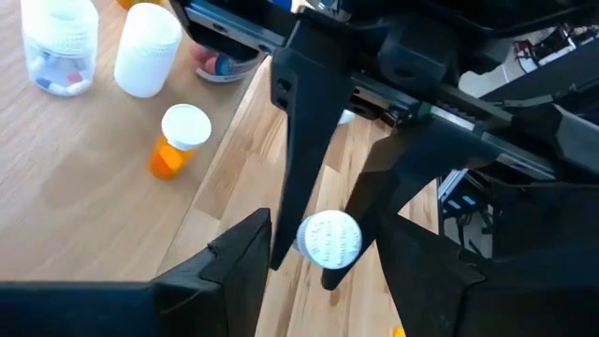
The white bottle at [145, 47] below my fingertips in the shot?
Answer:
no
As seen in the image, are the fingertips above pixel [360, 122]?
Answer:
no
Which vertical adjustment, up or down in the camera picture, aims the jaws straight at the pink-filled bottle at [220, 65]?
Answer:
up
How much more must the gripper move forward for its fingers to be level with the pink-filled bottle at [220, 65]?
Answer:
16.5 cm
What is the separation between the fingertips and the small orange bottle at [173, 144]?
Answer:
10.7 cm
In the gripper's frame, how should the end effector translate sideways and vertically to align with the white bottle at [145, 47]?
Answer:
10.8 cm to the left and 6.4 cm up
